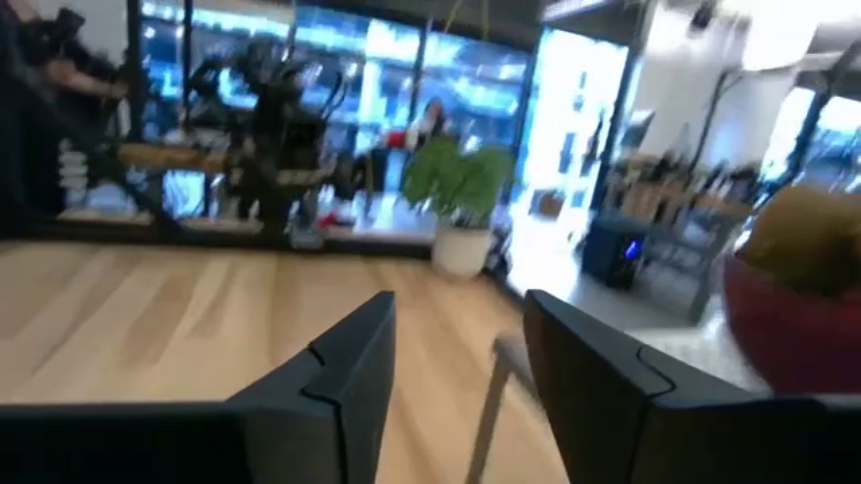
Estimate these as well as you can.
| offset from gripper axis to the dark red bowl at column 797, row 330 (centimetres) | right by 14.8, then down by 4.7 |
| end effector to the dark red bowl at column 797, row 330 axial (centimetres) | 6.6 |
